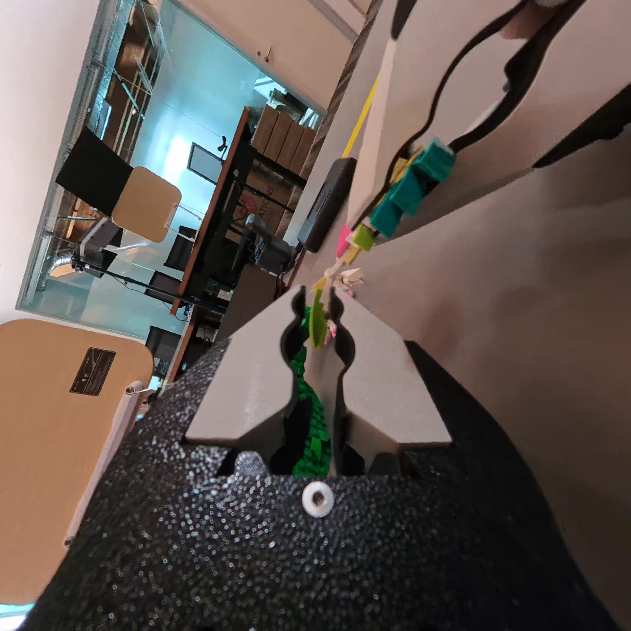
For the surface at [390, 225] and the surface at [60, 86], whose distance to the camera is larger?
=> That's the surface at [60, 86].
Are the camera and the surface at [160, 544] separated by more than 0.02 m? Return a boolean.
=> True
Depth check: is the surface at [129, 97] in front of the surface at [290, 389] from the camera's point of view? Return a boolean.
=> False
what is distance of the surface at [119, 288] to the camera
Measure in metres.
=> Close to 3.4 m.
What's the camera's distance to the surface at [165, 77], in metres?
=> The depth is 2.9 m.
